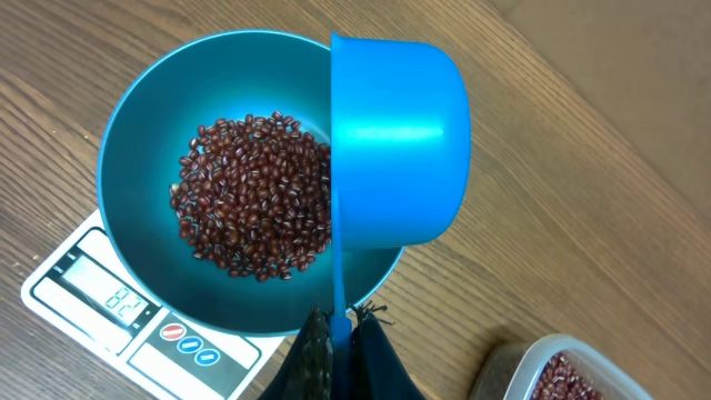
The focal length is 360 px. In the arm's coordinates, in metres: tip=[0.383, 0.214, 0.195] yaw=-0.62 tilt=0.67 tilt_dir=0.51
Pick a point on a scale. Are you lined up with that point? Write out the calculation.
Scale: at (189, 361)
Spot straight below the gripper: (278, 288)
Error right in the image: about -0.054 m
Error up in the image: about -0.051 m
Image right, in the arm's axes = (cos(yaw), sin(yaw)) = (cos(-0.62), sin(-0.62)) = (0.814, -0.581)
Image up, in the arm's axes = (-sin(yaw), cos(yaw)) = (0.581, 0.814)
Move = error right * image right + error up * image up = -0.054 * (0.814, -0.581) + (-0.051) * (0.581, 0.814) = (-0.074, -0.010) m
Target = tip + move = (0.383, 0.214) + (-0.074, -0.010) = (0.309, 0.204) m
Distance to move = sqrt((-0.074)^2 + (-0.010)^2) = 0.075 m
Lined up (within 0.02 m)? 0.075 >= 0.02, so no
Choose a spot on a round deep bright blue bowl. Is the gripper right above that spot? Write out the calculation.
Round deep bright blue bowl: at (240, 72)
Spot straight below the gripper: (278, 288)
Error right in the image: about -0.033 m
Error up in the image: about 0.135 m
Image right, in the arm's axes = (cos(yaw), sin(yaw)) = (cos(-0.62), sin(-0.62)) = (0.814, -0.581)
Image up, in the arm's axes = (-sin(yaw), cos(yaw)) = (0.581, 0.814)
Move = error right * image right + error up * image up = -0.033 * (0.814, -0.581) + 0.135 * (0.581, 0.814) = (0.052, 0.129) m
Target = tip + move = (0.383, 0.214) + (0.052, 0.129) = (0.435, 0.343) m
Distance to move = sqrt(0.052^2 + 0.129^2) = 0.139 m
Lined up (within 0.02 m)? 0.139 >= 0.02, so no
